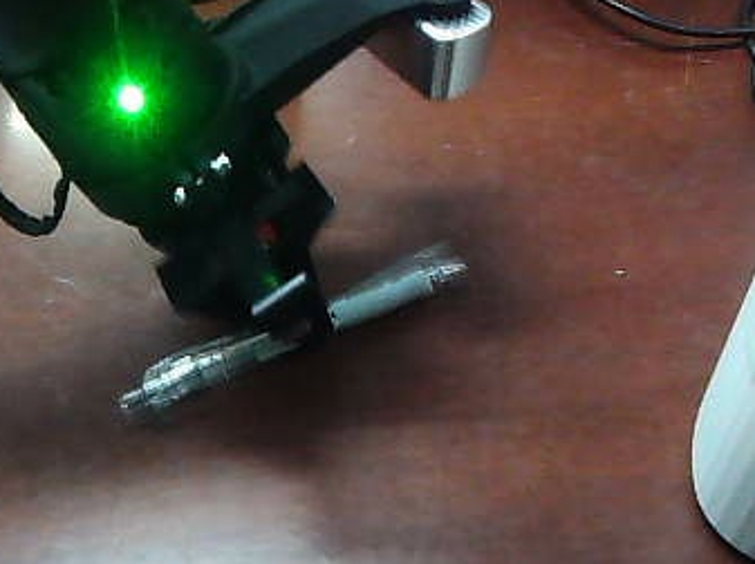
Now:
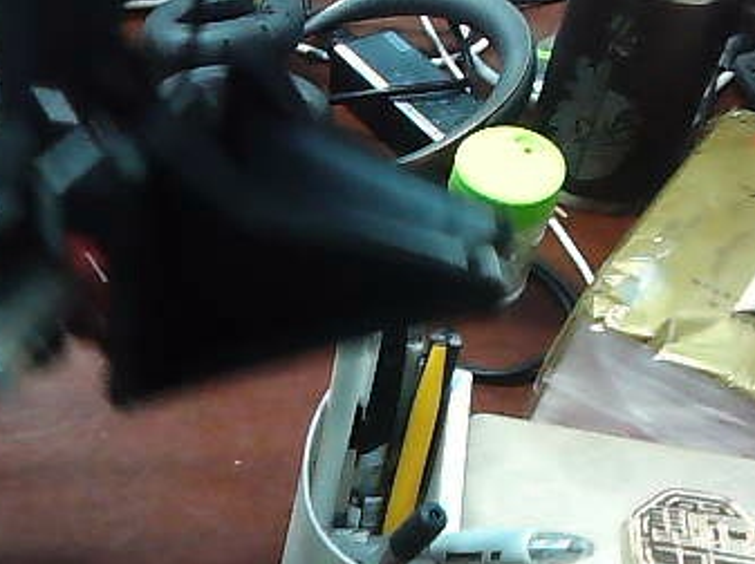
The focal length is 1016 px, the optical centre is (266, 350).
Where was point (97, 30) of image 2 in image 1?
moved
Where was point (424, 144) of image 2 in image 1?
out of view
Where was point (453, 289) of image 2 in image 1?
moved
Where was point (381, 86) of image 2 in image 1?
out of view
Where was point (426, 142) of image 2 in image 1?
out of view
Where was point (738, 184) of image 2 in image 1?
out of view
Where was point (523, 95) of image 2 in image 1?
out of view
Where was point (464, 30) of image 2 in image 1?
out of view
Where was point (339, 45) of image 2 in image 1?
out of view
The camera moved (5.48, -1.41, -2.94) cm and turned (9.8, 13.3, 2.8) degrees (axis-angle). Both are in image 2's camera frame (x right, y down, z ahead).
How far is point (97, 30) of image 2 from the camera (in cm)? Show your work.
In image 1: it moved, so can't triangulate
Depth by eye ~ 22.4 cm
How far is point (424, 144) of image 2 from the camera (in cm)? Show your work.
In image 1: out of view, so can't triangulate
Depth by eye ~ 57.1 cm
